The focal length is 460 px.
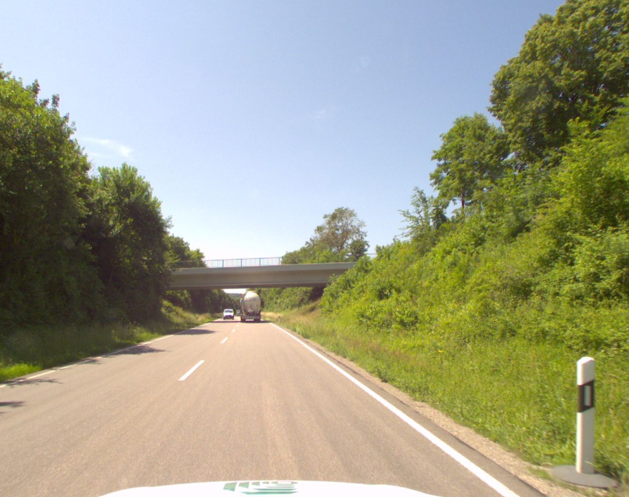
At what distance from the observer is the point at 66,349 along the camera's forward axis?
15.7 metres

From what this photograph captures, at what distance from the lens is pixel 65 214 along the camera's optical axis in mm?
24869

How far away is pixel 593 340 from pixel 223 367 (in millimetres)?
8608

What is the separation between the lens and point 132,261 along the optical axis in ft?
116

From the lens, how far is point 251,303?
54.4m

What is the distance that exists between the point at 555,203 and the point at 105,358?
14810 mm

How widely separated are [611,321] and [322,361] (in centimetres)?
681

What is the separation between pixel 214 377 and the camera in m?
9.97

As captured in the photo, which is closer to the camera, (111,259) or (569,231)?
(569,231)

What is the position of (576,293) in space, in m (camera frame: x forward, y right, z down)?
(13.19, 6.81, 1.29)

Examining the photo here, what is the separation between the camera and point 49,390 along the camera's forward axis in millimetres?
8331

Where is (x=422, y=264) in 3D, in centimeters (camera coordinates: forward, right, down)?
(3543, 765, 135)

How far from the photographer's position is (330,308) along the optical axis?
4550 cm

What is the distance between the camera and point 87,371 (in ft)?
36.5

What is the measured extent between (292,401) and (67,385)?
5.12 metres

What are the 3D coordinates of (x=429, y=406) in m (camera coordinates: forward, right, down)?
(7.41, 1.80, 2.52)

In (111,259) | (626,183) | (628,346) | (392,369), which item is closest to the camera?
(628,346)

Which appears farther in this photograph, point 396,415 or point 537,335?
point 537,335

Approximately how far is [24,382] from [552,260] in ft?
49.0

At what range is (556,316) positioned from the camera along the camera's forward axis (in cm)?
1291

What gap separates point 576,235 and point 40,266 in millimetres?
21523

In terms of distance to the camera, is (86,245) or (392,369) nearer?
(392,369)

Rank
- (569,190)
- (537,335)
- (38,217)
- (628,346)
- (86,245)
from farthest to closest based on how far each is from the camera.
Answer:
(86,245), (38,217), (569,190), (537,335), (628,346)
